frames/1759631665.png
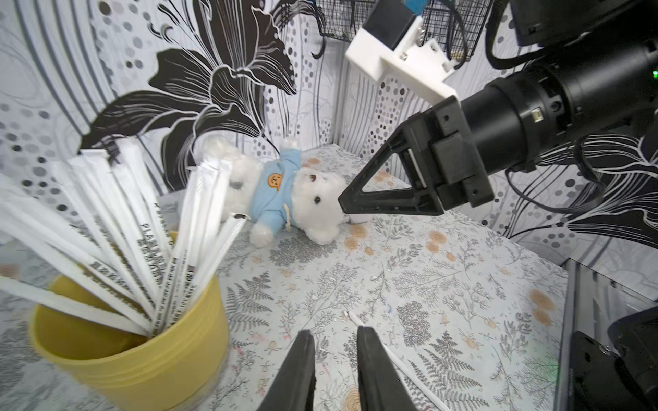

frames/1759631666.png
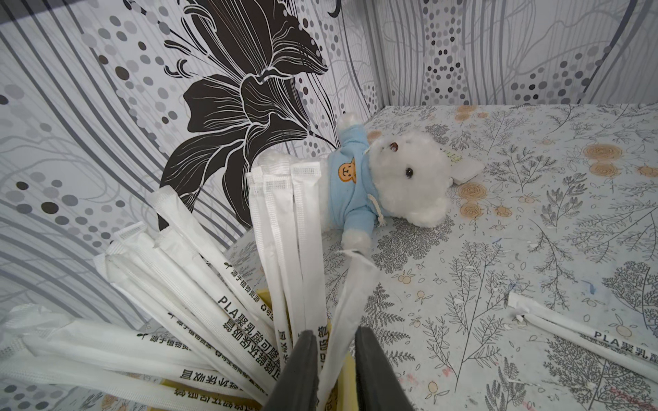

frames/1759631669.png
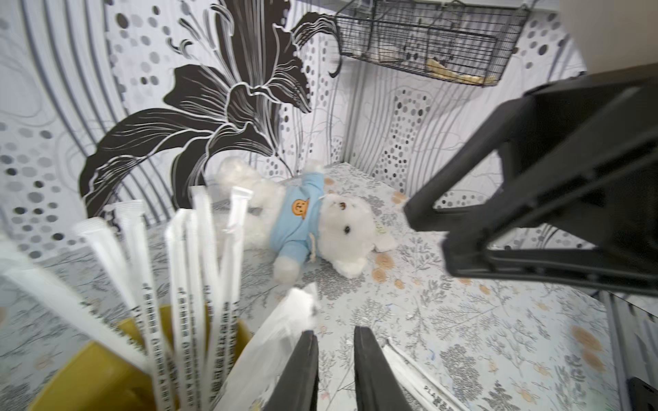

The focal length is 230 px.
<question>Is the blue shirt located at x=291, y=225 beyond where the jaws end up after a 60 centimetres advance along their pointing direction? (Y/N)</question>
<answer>N.</answer>
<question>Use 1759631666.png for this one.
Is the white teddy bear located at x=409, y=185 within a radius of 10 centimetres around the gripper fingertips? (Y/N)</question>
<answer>N.</answer>
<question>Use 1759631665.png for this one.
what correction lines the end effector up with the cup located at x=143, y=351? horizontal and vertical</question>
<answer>Left: 12.9 centimetres; down: 6.5 centimetres.</answer>
